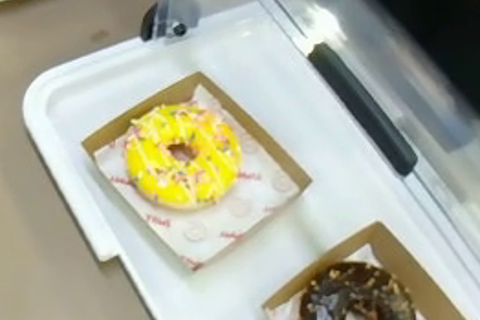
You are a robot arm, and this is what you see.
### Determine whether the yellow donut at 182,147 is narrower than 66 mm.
No

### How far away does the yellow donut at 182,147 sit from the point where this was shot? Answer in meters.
The depth is 0.546 m.

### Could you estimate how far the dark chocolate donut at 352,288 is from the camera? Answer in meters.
I'd estimate 0.485 m.

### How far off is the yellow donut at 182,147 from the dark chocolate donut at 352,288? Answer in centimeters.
Approximately 18.1 cm.

